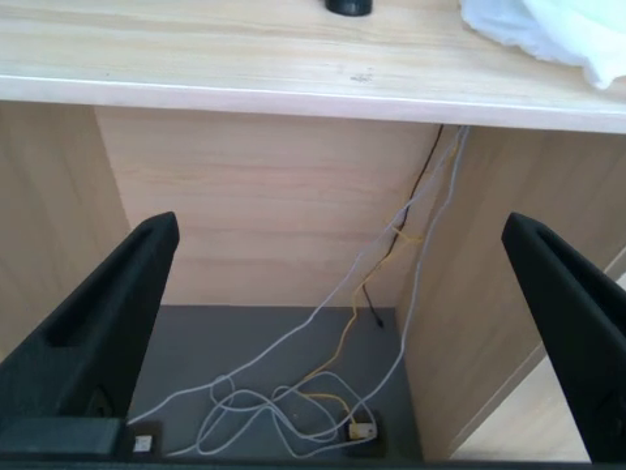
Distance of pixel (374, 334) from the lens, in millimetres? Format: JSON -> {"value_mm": 1271}
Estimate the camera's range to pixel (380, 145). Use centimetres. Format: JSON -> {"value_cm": 93}
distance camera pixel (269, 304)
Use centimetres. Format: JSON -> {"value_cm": 132}
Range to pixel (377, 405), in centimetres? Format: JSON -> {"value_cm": 114}
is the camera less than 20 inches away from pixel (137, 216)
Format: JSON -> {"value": false}
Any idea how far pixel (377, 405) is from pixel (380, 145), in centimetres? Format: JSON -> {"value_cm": 68}
